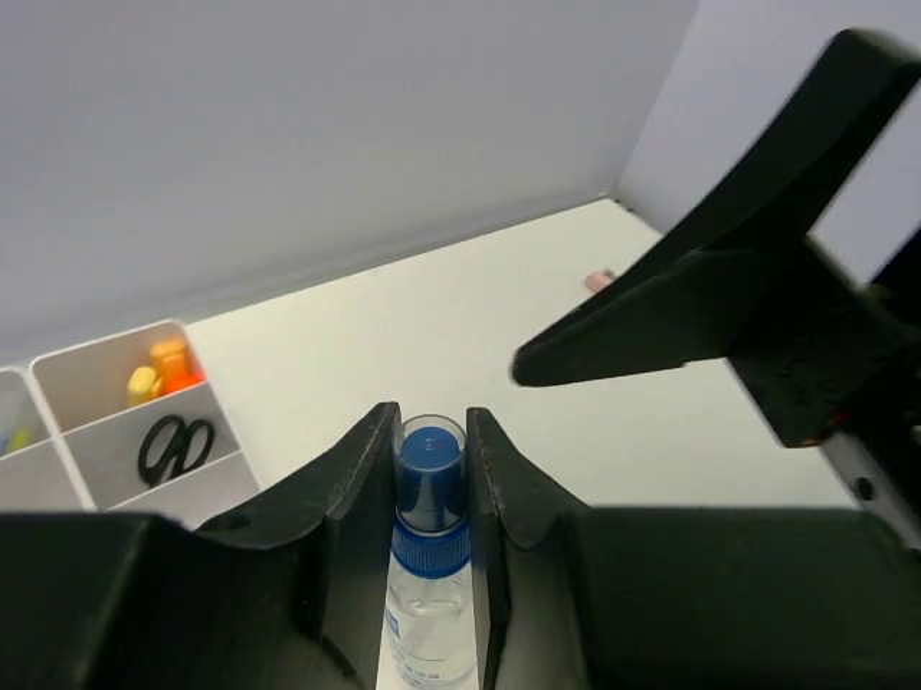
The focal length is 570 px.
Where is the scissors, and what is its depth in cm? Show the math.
Location: (180, 442)
Opposite edges: (139, 460), (213, 428)
Size in pixels = sqrt((213 - 139)^2 + (460 - 428)^2) = 81 px
Real size: about 5.7 cm
Distance from the camera = focal length * real size / size in pixels = 570 * 5.7 / 81 = 40.1 cm
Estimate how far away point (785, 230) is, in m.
0.144
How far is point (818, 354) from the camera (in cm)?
15.4
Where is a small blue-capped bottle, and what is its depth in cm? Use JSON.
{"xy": [429, 592], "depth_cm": 13.9}
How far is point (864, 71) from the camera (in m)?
0.125
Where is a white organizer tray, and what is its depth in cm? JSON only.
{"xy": [94, 434], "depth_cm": 35.4}
